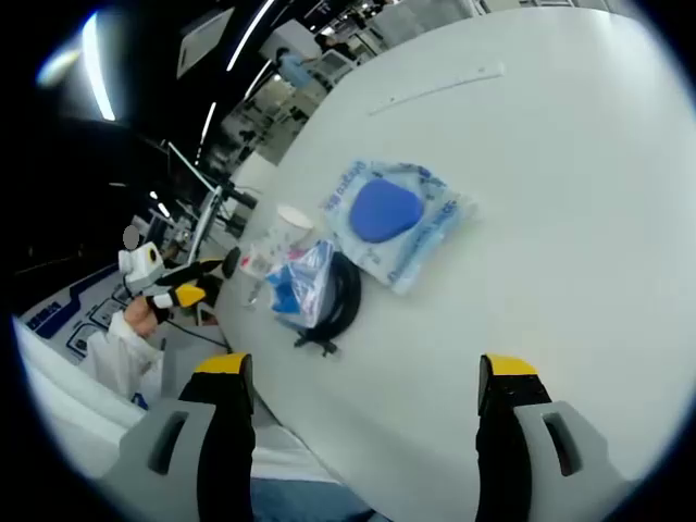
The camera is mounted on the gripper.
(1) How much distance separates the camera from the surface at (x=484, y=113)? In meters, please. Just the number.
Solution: 0.223
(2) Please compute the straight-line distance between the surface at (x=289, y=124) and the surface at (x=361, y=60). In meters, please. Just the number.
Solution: 2.571
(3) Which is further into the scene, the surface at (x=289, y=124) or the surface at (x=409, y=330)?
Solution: surface at (x=289, y=124)
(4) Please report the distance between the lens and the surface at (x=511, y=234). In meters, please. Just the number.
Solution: 0.157
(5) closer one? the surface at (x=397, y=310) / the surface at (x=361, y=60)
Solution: surface at (x=397, y=310)
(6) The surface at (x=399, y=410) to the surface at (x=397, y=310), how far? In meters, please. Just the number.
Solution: 0.090
